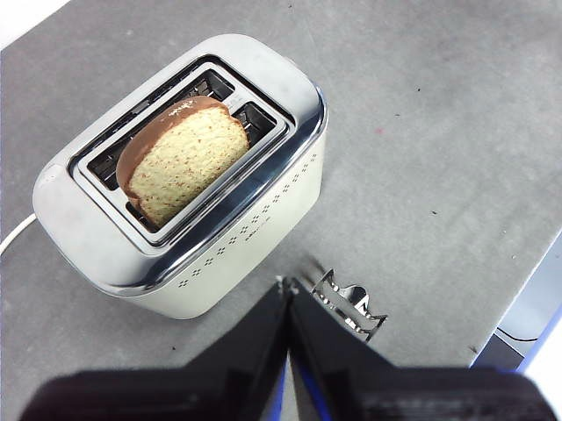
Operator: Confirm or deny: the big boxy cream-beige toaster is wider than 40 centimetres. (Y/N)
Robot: N
